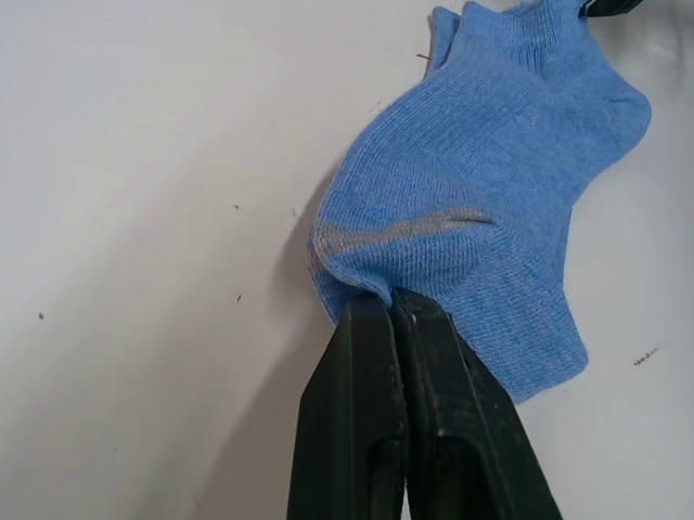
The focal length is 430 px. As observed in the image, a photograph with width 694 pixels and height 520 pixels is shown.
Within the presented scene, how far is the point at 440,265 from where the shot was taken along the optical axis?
0.335 feet

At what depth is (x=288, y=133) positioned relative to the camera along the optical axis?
14.6 centimetres

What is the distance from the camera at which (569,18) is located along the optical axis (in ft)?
0.614

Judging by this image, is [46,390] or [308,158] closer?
[46,390]

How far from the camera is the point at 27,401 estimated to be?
3.60 inches

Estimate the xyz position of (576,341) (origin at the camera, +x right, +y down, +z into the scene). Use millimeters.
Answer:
(61, 22, 112)

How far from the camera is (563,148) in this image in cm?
16.4

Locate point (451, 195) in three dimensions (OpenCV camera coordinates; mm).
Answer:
(31, -18, 124)

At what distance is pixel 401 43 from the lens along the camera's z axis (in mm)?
198

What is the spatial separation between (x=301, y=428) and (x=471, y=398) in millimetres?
25

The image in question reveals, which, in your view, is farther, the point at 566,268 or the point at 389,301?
the point at 566,268

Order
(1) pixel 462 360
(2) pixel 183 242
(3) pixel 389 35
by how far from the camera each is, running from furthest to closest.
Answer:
(3) pixel 389 35
(2) pixel 183 242
(1) pixel 462 360

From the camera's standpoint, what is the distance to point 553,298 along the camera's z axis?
0.368ft

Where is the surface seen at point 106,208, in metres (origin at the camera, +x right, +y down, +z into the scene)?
(-0.066, -0.014, 0.118)

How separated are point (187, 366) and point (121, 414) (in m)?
0.017

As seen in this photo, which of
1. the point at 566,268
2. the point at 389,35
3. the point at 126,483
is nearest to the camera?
the point at 126,483

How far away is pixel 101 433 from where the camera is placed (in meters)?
0.092

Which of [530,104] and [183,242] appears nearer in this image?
[183,242]

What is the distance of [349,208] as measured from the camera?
0.383 feet

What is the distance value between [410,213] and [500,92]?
0.257 feet

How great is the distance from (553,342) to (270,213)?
3.40 inches

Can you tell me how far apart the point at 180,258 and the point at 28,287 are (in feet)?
0.116

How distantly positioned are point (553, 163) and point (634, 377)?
79mm
